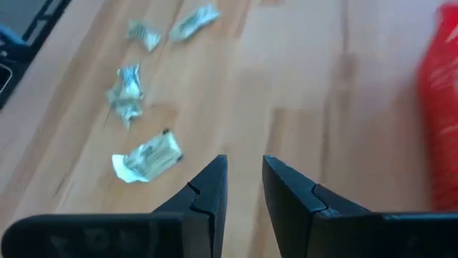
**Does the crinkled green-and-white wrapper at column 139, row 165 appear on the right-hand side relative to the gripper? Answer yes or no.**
No.

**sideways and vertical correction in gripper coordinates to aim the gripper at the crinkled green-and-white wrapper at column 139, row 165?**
Left 8.9 cm and down 4.8 cm.

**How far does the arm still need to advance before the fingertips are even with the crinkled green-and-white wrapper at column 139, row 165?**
8.5 cm.

